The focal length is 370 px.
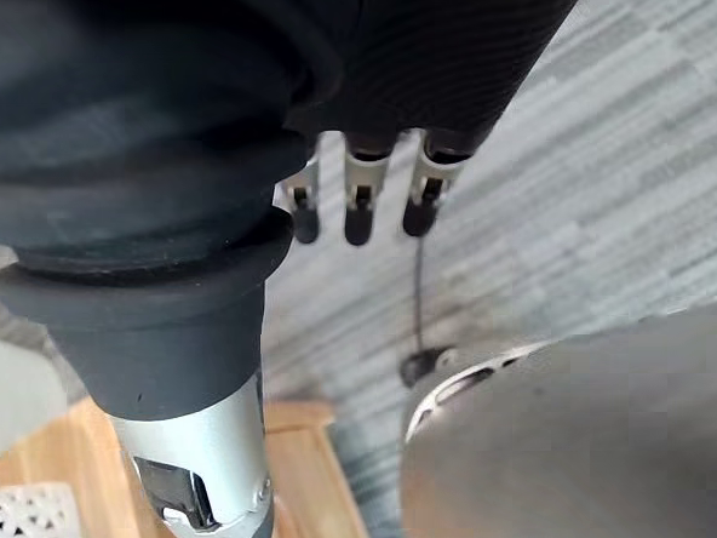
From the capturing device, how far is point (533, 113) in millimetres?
668

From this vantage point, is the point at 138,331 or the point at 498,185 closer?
the point at 138,331

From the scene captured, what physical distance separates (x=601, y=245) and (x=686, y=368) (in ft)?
1.836

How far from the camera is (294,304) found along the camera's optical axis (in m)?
0.728

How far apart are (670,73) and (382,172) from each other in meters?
0.714

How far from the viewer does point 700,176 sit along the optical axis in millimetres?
554

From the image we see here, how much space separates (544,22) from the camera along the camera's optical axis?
0.067 metres

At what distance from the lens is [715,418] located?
8.4cm

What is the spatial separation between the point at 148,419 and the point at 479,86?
101 millimetres

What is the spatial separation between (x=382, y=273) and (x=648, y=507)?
60.1 centimetres

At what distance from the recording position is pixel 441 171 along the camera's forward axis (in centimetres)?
15.2

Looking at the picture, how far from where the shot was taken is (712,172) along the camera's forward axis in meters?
0.550

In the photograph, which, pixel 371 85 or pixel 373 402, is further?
pixel 373 402

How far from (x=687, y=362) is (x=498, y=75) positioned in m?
0.088

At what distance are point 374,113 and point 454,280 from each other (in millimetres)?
569

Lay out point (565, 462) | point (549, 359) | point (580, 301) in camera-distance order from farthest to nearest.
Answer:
1. point (580, 301)
2. point (549, 359)
3. point (565, 462)

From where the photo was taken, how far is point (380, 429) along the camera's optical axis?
604 millimetres

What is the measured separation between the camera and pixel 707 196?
0.544 m

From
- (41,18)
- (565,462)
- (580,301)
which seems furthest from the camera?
(580,301)

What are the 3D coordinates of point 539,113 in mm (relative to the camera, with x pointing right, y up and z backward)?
(314, 270, -664)

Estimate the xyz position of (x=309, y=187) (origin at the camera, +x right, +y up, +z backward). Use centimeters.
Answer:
(-2.7, 4.5, -20.4)

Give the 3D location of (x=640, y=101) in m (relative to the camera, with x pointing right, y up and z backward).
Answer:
(0.450, 0.268, -0.612)

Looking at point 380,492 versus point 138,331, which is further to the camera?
point 380,492
